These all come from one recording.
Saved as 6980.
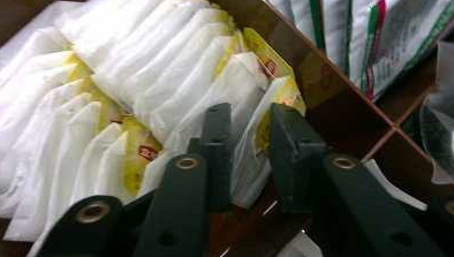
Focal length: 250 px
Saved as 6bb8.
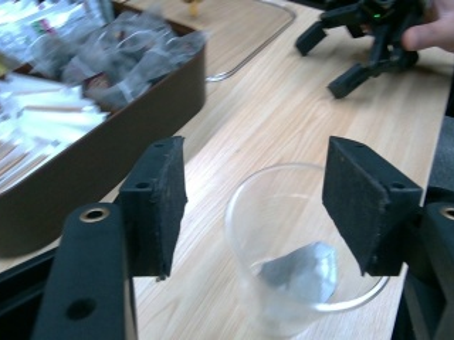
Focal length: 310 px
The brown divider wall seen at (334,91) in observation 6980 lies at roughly 95 millimeters from the camera.
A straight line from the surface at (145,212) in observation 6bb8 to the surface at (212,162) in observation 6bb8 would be 198 millimeters long.
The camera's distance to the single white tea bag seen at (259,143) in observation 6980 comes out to 101 millimeters.
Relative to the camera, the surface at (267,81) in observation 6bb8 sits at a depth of 359 millimeters.
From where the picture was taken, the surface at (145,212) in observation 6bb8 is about 79 millimeters away.
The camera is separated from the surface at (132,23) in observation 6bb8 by 308 millimeters.
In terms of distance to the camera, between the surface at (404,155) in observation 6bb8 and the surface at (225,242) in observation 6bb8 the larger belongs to the surface at (404,155) in observation 6bb8.
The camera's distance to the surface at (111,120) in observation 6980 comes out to 104 millimeters.
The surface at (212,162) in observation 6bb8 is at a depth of 276 millimeters.
